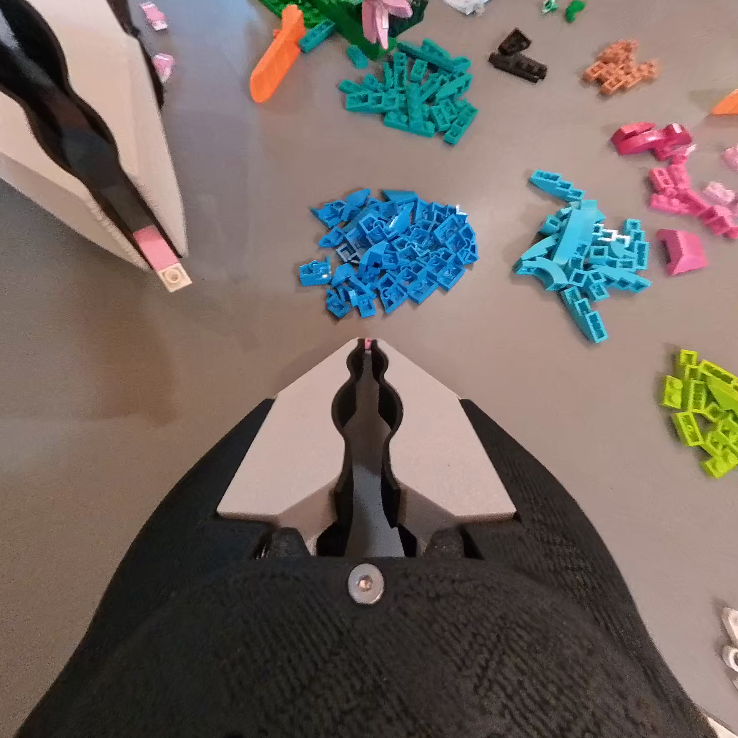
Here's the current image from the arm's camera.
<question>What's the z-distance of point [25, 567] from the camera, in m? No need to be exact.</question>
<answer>Roughly 0.13m from the viewpoint.</answer>
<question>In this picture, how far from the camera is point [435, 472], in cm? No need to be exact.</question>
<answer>Close to 7cm.</answer>
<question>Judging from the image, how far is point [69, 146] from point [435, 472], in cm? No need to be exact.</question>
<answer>Best guess: 26cm.</answer>
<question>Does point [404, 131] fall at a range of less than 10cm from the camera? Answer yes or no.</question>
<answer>No</answer>
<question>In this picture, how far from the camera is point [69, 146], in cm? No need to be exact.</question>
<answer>Roughly 18cm from the viewpoint.</answer>
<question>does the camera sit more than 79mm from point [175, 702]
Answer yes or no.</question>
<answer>No</answer>
